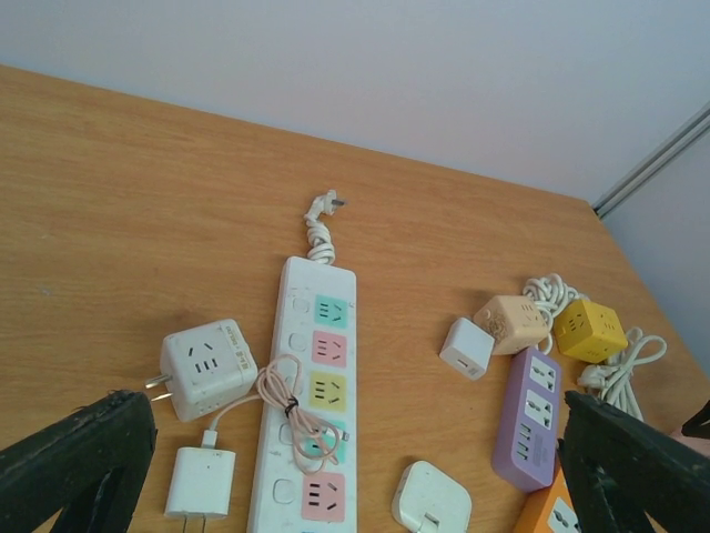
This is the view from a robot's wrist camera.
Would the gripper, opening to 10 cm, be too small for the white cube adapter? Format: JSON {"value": false}
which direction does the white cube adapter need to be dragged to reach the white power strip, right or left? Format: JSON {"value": "right"}
